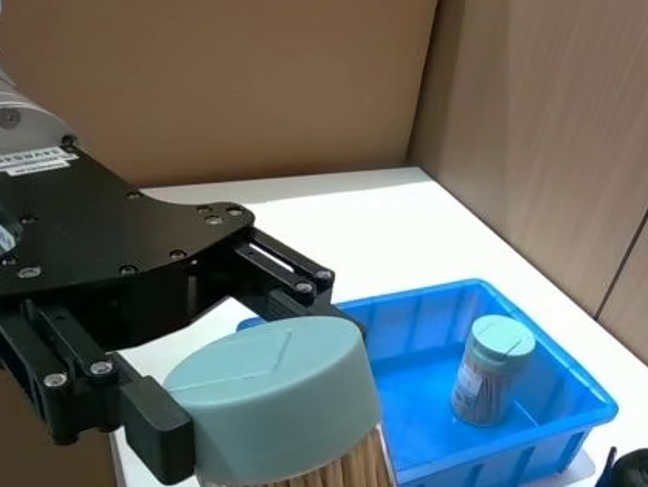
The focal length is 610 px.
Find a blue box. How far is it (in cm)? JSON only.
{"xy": [451, 458], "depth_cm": 38.9}
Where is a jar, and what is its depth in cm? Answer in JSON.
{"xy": [279, 399], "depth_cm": 13.1}
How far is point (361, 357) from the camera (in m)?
0.145
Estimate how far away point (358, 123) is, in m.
0.835
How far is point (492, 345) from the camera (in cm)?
45.9
